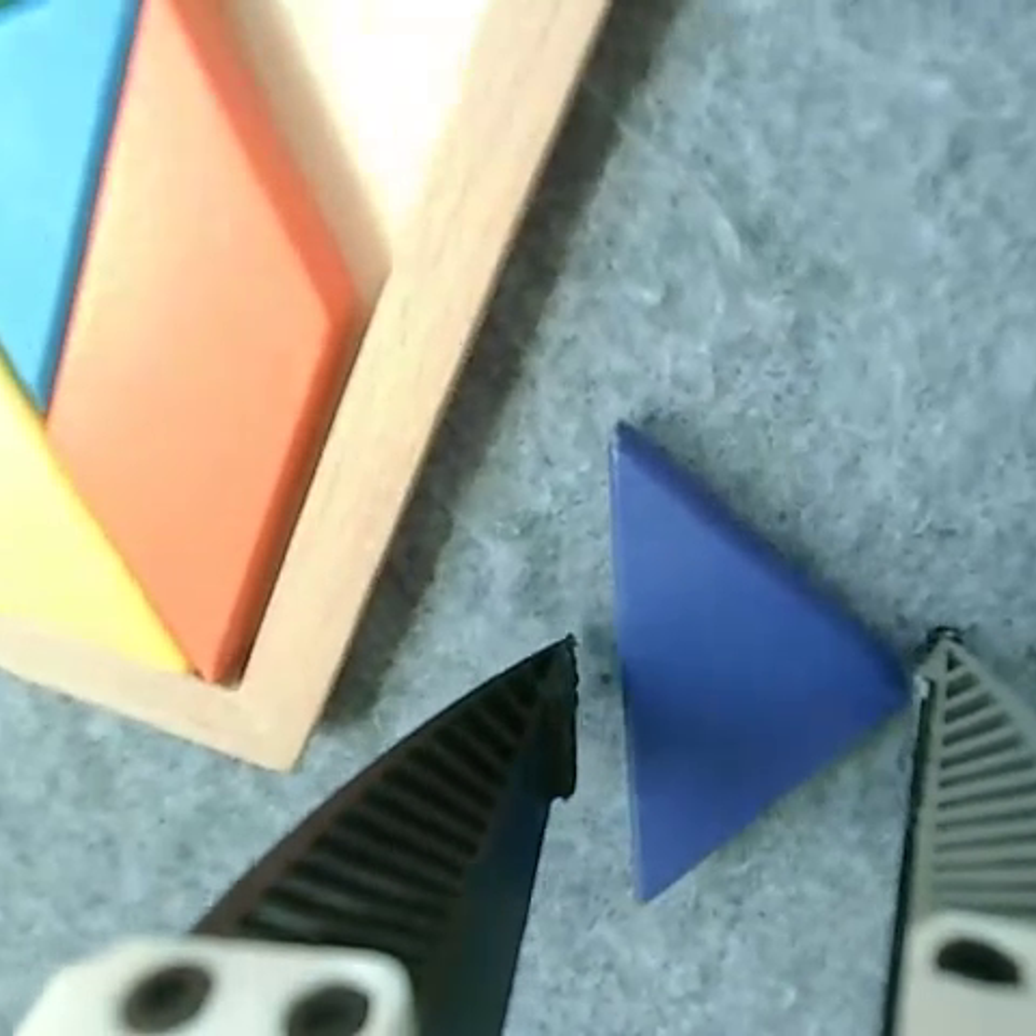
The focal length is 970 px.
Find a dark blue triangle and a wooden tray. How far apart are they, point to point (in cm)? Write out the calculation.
Dark blue triangle: at (730, 661), depth ≈ 11.7 cm
Wooden tray: at (441, 346), depth ≈ 10.2 cm
Offset in the image plane ≈ 4.7 cm
Depth offset = 11.7 − 10.2 = 1.5 cm
Distance = √(offset in the image plane² + depth offset²) = √(4.7² + 1.5²) = 4.9 cm
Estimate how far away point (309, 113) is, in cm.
9.9
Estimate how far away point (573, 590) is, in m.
0.121
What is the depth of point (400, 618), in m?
0.123
